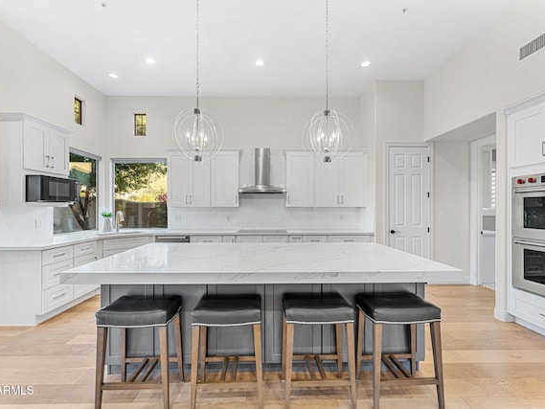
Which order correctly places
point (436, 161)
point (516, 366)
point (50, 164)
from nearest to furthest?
point (516, 366) < point (50, 164) < point (436, 161)

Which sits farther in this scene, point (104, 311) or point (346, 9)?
point (346, 9)

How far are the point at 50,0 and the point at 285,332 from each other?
366 cm

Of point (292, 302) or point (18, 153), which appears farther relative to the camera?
point (18, 153)

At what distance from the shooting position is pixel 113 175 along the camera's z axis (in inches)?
235

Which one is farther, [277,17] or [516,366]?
[277,17]

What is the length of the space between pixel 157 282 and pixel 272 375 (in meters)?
1.16

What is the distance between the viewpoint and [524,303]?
11.0 feet

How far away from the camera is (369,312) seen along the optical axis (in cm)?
208

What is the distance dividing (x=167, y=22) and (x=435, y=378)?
3.91 metres

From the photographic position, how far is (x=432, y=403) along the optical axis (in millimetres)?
2131

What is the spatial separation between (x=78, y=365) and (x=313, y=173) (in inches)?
161

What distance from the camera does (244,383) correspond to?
2.28 m

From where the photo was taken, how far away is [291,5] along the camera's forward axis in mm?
3261

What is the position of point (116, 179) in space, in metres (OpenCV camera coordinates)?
(-2.76, -0.44, 6.00)

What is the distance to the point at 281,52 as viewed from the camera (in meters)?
4.20

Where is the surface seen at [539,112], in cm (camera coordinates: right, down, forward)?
(247, -85, 314)

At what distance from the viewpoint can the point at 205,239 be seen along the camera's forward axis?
522 centimetres

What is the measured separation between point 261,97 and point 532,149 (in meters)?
3.97

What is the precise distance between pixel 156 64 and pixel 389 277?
4.12m

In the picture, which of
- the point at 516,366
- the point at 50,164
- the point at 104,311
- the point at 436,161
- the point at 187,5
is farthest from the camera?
the point at 436,161

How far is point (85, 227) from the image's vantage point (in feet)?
17.8

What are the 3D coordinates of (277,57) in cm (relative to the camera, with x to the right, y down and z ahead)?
(6, -188, 436)
